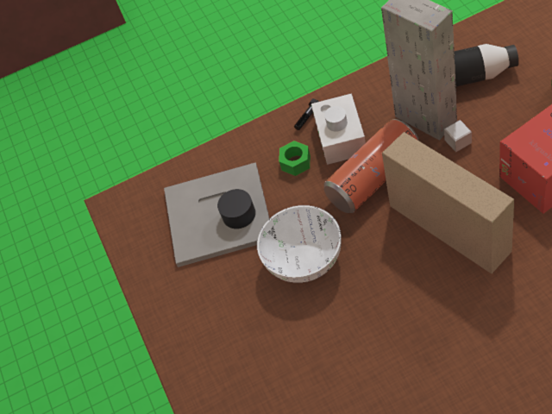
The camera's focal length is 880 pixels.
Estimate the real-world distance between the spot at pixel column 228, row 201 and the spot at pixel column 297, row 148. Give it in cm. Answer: 12.6
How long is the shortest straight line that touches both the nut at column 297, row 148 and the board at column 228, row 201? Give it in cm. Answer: 3.1
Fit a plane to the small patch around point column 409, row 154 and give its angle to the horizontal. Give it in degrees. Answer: 0
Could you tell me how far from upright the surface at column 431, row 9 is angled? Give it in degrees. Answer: 90
